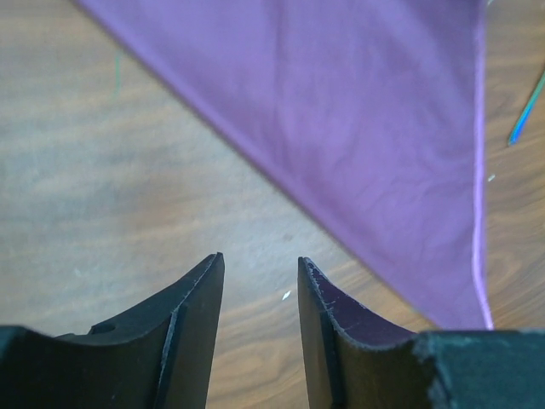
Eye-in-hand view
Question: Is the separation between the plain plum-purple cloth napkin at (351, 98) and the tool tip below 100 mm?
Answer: No

